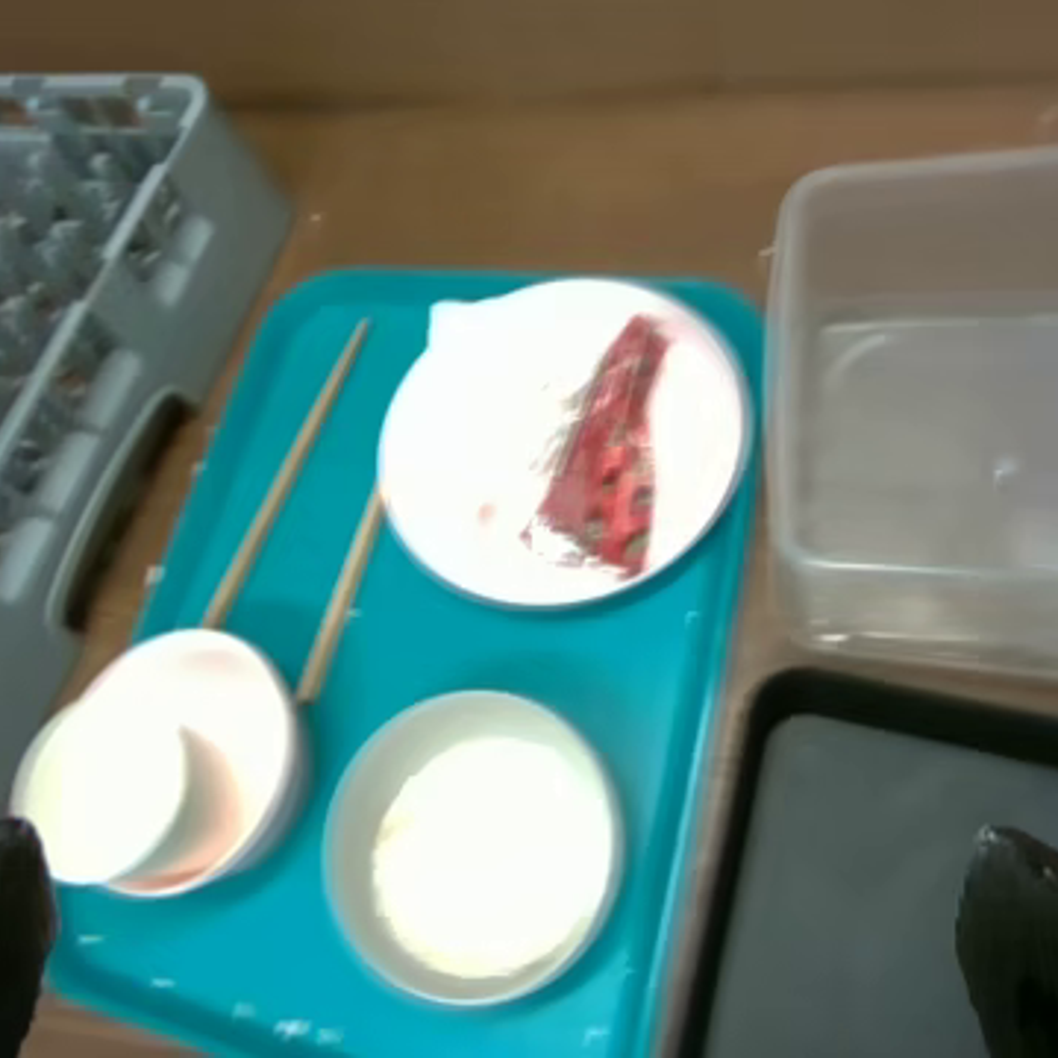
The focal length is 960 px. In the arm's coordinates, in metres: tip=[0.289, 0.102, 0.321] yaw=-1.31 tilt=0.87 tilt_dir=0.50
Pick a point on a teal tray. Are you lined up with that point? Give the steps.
Teal tray: pixel (224, 965)
Going straight down, the gripper lands at: (722, 924)
Gap right in the image ≈ -0.223 m
Gap up in the image ≈ -0.019 m
Image right, in the arm's axes = (cos(yaw), sin(yaw)) = (cos(-1.31), sin(-1.31)) = (0.258, -0.966)
Image up, in the arm's axes = (-sin(yaw), cos(yaw)) = (0.966, 0.258)
Move = gap right · image right + gap up · image up = -0.223 · (0.258, -0.966) + (-0.019) · (0.966, 0.258) = (-0.076, 0.211) m
Goal = tip + move = (0.289, 0.102) + (-0.076, 0.211) = (0.213, 0.313) m
Length of the move = √((-0.076)² + 0.211²) = 0.224 m
Lined up (within 0.02 m)? 0.224 ≥ 0.02, so no
